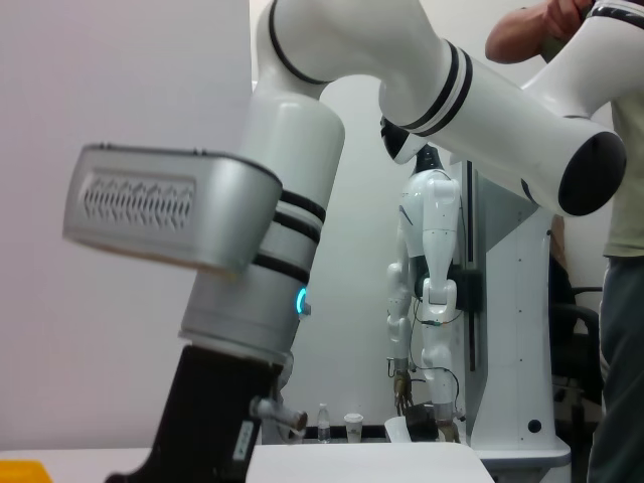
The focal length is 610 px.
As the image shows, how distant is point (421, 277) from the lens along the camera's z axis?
2075 millimetres

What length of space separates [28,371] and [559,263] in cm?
248.4

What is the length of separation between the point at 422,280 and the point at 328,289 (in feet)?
2.83

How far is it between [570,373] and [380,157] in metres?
1.22

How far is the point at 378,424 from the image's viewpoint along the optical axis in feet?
9.50

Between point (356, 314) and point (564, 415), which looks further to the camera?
point (356, 314)

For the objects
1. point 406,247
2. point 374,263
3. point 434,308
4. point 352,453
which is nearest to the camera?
point 352,453

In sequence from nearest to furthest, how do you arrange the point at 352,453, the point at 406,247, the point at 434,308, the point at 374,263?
the point at 352,453 < the point at 434,308 < the point at 406,247 < the point at 374,263

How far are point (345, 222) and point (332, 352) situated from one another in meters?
0.62

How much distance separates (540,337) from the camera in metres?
2.02

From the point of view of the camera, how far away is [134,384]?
0.81m

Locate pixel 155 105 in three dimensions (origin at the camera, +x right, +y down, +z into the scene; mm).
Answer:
(-204, -178, 788)

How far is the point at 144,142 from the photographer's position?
0.79 metres

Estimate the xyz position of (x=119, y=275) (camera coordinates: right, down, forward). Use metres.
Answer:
(-0.254, 0.041, 0.799)

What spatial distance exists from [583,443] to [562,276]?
2.404 ft

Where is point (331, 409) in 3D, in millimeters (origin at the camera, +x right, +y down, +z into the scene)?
(79, 782, 2904)

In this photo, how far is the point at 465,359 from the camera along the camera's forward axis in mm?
2060

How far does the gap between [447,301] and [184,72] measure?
1260 mm

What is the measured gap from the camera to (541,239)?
2.00m

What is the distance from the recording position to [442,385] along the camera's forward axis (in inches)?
71.88

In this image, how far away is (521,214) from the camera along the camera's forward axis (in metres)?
1.99

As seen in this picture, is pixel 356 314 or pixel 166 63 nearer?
pixel 166 63

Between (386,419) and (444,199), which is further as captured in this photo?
(386,419)
